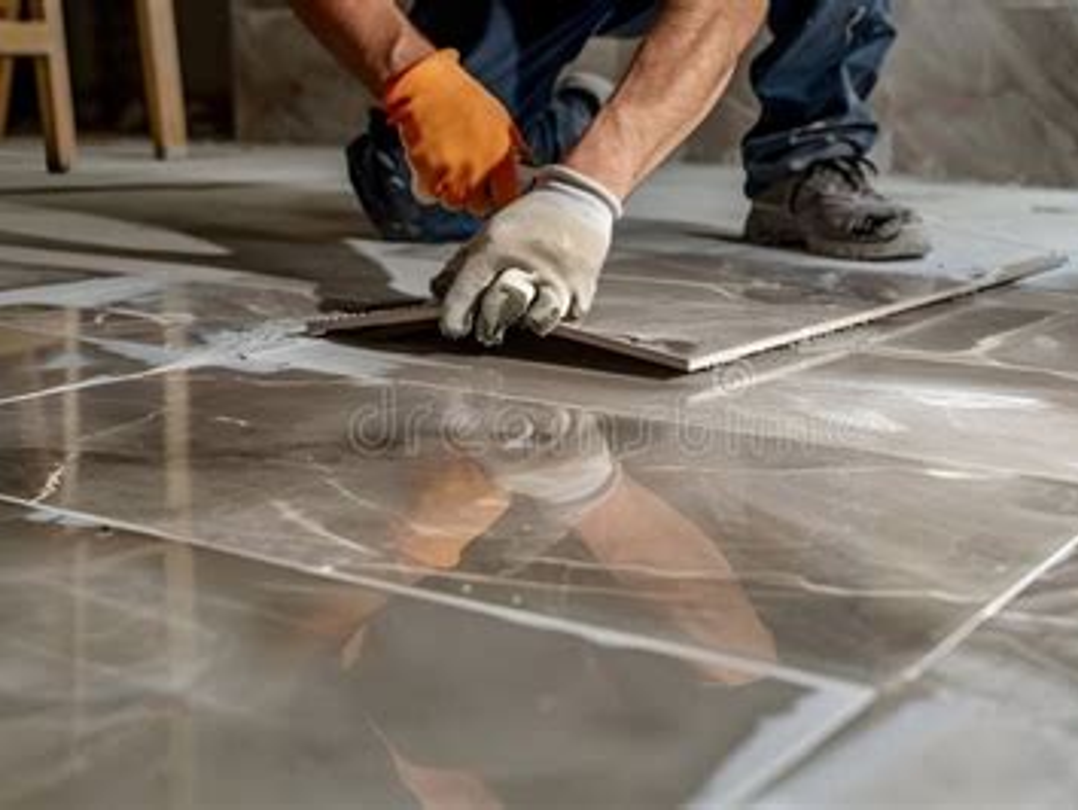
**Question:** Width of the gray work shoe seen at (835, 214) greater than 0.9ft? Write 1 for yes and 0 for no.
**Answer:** 0

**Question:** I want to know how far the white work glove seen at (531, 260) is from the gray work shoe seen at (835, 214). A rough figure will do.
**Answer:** 3ft

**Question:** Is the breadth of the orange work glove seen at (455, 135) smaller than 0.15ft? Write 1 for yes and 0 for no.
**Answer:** 0

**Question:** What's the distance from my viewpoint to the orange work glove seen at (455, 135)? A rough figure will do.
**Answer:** 7ft

